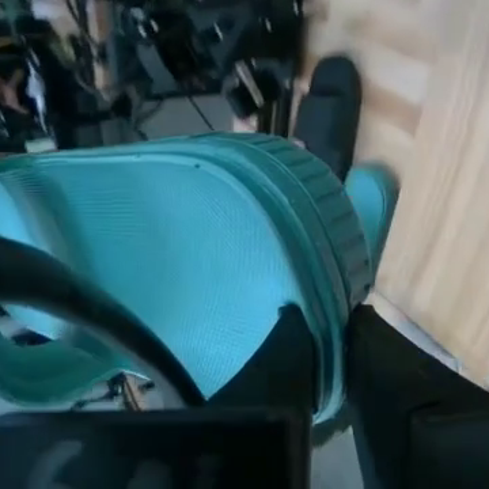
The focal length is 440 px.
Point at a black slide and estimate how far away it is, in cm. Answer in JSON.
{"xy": [329, 110], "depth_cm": 60.1}
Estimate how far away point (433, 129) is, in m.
0.466
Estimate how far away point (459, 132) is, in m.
0.442
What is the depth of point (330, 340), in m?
0.105
